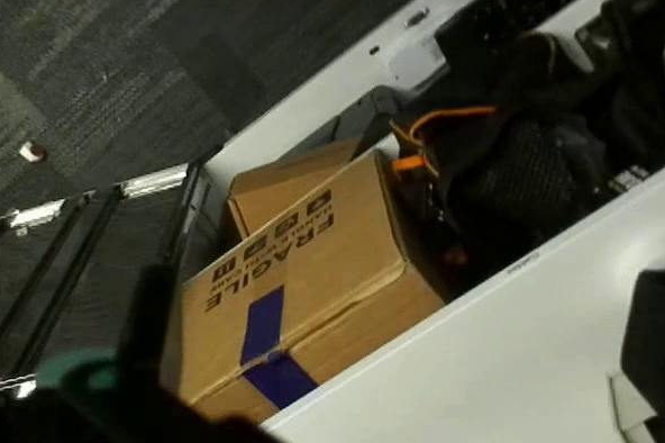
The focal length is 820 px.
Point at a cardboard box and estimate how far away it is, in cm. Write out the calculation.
Position in the image: (265, 190)
Edge pixels: (231, 214), (334, 143)
Span in the image = sqrt((334 - 231)**2 + (214 - 143)**2) = 125 px
True span ~ 18.5 cm
Depth = focal length * true span / span in the image = 820 * 18.5 / 125 = 121.4 cm
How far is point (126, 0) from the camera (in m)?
1.618
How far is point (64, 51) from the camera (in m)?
1.668
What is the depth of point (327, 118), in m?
1.479
